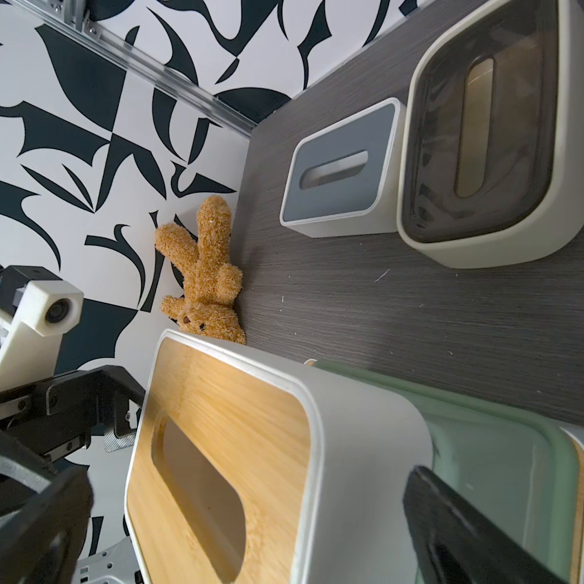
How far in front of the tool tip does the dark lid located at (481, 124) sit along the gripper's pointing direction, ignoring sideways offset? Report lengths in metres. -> About 0.230m
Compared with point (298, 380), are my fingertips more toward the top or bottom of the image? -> Bottom
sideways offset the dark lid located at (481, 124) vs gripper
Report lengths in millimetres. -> Right by 182mm
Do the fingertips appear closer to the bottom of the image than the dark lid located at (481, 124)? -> Yes
